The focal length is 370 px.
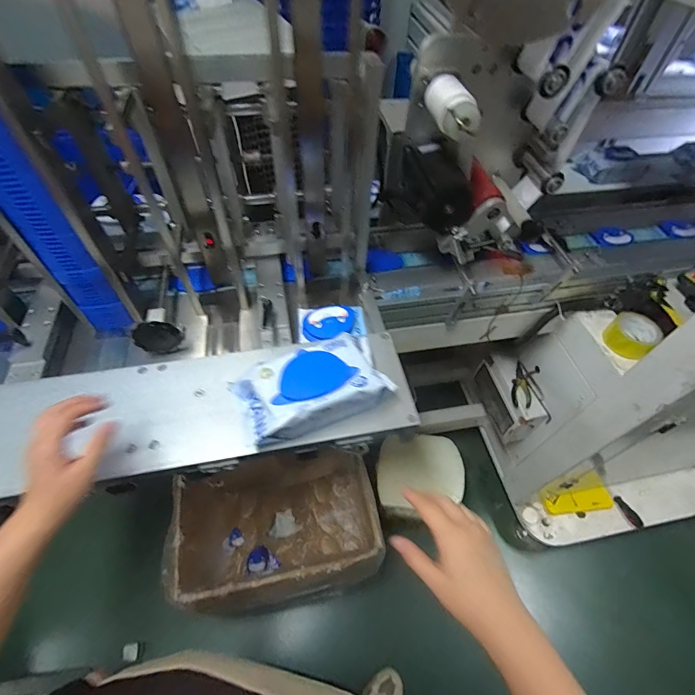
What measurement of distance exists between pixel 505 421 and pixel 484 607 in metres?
0.879

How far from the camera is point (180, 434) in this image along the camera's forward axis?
1.738 ft

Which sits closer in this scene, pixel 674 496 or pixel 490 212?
pixel 490 212

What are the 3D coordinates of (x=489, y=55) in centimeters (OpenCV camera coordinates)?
(23.0, -47.2, 60.2)

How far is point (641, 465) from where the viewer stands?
4.243ft

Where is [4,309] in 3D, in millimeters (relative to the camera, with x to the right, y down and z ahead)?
(-599, -66, 650)

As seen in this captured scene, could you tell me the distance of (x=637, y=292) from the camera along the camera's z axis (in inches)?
34.16

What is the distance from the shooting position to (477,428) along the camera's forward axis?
1421 millimetres

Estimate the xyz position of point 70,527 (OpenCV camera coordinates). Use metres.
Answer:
(-0.712, 0.463, 0.956)

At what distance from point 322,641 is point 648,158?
1.801 metres

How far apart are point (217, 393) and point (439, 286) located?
1.646ft

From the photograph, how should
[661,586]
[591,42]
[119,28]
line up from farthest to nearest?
[661,586], [591,42], [119,28]

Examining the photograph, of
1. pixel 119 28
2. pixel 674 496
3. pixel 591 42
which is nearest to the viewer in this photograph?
pixel 119 28

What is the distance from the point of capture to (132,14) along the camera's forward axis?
1.456 ft

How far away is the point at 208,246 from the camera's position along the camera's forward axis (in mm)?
689

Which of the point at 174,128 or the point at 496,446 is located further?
the point at 496,446

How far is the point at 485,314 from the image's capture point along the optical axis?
863 millimetres

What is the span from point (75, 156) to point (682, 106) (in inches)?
79.80

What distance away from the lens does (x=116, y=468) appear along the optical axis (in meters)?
0.490

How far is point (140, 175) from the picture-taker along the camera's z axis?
623mm

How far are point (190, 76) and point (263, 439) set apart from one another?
489 millimetres

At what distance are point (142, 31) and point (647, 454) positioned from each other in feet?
5.521

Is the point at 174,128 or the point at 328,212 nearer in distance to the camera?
the point at 174,128
